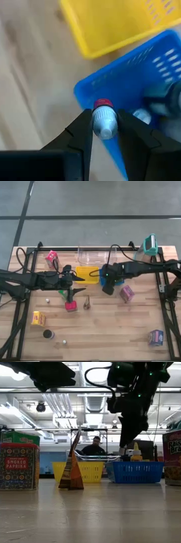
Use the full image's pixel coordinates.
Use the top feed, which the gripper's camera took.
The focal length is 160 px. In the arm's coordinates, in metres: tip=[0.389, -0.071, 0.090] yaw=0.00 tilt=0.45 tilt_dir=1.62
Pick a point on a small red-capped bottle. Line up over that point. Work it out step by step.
Small red-capped bottle: pixel (103, 120)
Where the gripper would land: (107, 117)
Gap right in the image ≈ -0.003 m
Gap up in the image ≈ -0.001 m
Image right, in the arm's axes = (cos(yaw), sin(yaw)) = (cos(0.00), sin(0.00)) = (1.000, 0.000)
Image up, in the arm's axes = (-sin(yaw), cos(yaw)) = (0.000, 1.000)
Move = gap right × image right + gap up × image up = -0.003 × (1.000, 0.000) + (-0.001) × (0.000, 1.000) = (-0.003, -0.001) m
New position = tip + move = (0.389, -0.071) + (-0.003, -0.001) = (0.386, -0.072) m
Distance to move = √((-0.003)² + (-0.001)²) = 0.003 m
Lined up before the move (within 0.02 m)? 0.003 < 0.02, so yes
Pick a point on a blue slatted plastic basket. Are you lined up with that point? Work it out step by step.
Blue slatted plastic basket: pixel (143, 75)
Where the gripper would land: (107, 117)
Gap right in the image ≈ 0.052 m
Gap up in the image ≈ 0.045 m
Image right, in the arm's axes = (cos(yaw), sin(yaw)) = (cos(0.00), sin(0.00)) = (1.000, 0.000)
Image up, in the arm's axes = (-sin(yaw), cos(yaw)) = (0.000, 1.000)
Move = gap right × image right + gap up × image up = 0.052 × (1.000, 0.000) + 0.045 × (0.000, 1.000) = (0.052, 0.045) m
New position = tip + move = (0.389, -0.071) + (0.052, 0.045) = (0.441, -0.026) m
Distance to move = √(0.052² + 0.045²) = 0.069 m
Lined up (within 0.02 m)? 0.069 ≥ 0.02, so no
